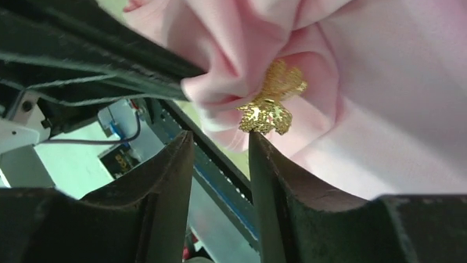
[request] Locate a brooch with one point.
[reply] (271, 104)
